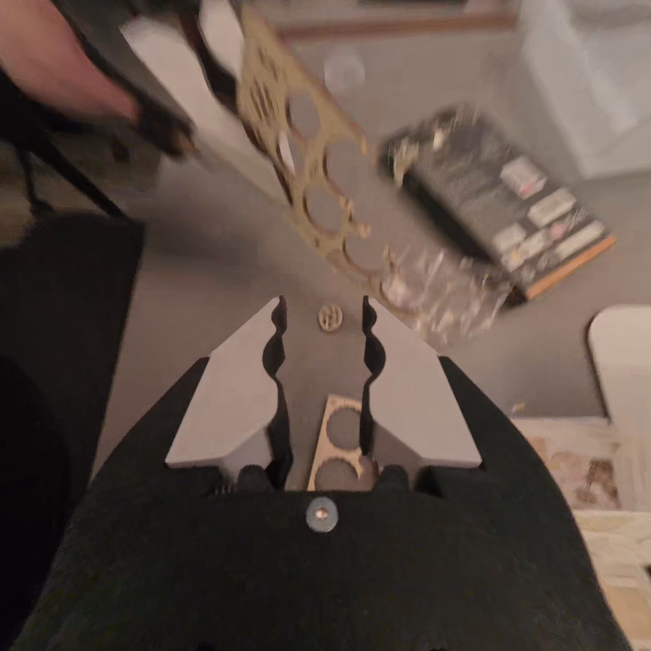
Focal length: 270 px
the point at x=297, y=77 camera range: 12.1 cm
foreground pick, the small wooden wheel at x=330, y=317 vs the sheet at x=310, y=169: the sheet
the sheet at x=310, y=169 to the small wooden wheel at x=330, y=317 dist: 11.7 cm
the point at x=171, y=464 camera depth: 6.1 cm
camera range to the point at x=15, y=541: 18.2 cm
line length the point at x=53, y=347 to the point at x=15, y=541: 14.2 cm
